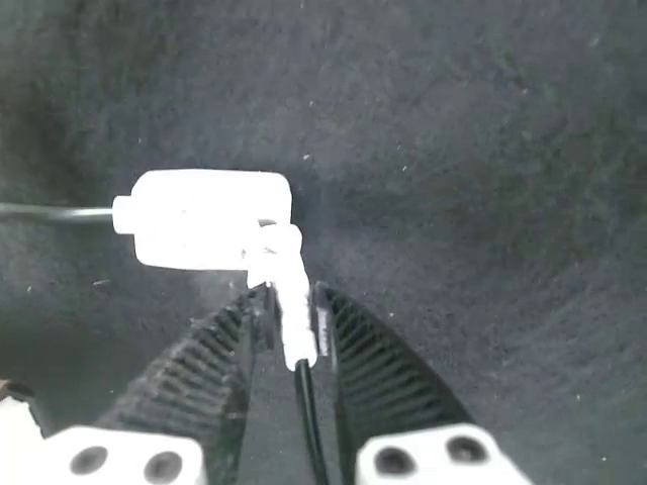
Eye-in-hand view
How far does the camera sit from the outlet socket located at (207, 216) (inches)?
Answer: approximately 5.9 in
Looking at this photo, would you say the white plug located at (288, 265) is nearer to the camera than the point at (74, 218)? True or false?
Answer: true
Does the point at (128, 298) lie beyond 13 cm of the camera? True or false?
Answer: true
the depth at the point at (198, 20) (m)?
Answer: approximately 0.133 m
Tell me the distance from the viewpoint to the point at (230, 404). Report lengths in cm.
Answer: approximately 9.0 cm
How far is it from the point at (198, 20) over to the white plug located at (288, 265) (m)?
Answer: approximately 0.075 m
